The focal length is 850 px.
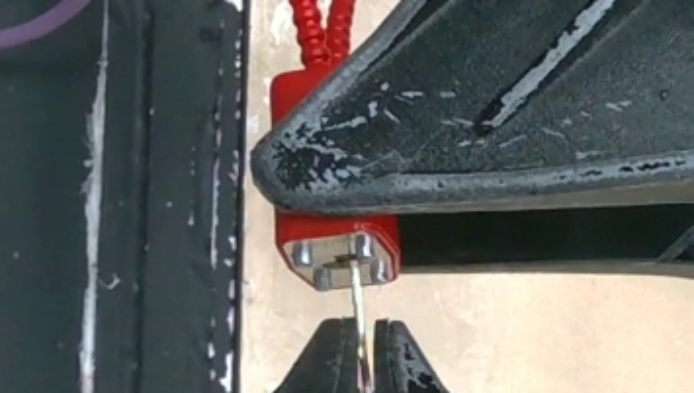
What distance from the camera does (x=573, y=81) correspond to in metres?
0.13

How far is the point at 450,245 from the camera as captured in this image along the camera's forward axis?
0.16 m

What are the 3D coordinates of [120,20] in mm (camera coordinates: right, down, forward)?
(-98, -77, 373)

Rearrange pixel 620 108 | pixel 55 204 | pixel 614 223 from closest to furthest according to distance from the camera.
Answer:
pixel 620 108, pixel 614 223, pixel 55 204

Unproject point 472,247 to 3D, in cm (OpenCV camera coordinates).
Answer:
(2.4, 1.0, 16.1)

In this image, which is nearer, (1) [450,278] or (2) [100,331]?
(2) [100,331]

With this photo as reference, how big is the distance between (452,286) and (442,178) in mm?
298

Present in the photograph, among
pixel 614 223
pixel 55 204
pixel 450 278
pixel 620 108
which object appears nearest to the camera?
pixel 620 108

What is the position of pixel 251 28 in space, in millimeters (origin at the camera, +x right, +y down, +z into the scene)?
(-44, -77, 393)

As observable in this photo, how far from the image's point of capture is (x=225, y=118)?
1.269 ft

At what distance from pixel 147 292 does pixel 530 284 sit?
0.622 ft

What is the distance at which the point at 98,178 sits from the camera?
36.7cm

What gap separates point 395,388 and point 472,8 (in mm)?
62

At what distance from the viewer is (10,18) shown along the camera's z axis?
0.36 metres

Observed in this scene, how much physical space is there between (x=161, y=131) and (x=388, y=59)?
258 mm

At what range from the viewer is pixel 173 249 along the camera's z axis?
1.235 ft

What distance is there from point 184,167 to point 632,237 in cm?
25.8

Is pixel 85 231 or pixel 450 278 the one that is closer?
pixel 85 231

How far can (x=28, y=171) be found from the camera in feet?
1.17

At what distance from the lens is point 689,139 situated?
121 millimetres

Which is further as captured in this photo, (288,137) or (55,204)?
(55,204)

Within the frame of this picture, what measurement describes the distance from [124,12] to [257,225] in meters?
0.11

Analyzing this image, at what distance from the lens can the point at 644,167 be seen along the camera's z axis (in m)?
0.12
